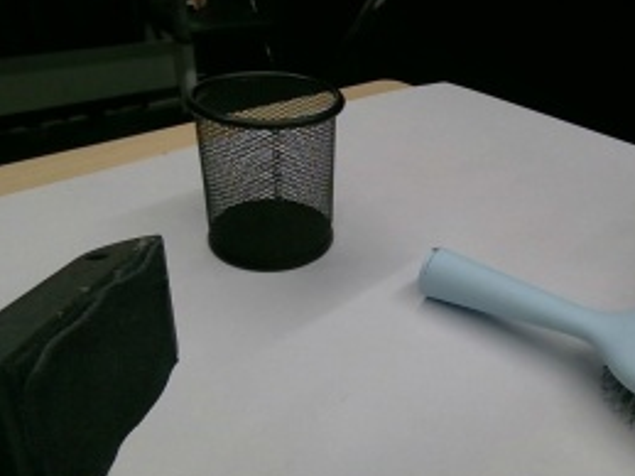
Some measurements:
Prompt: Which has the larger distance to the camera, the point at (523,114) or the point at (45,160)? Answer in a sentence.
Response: Out of the point at (523,114) and the point at (45,160), the one further from the camera is the point at (523,114).

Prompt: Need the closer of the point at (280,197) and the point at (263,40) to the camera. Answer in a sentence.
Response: In this photo, of the point at (280,197) and the point at (263,40), the one closer to the camera is the point at (280,197).

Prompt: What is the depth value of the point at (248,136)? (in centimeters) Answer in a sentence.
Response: From the viewpoint of this photo, the point at (248,136) is 29.1 centimetres away.

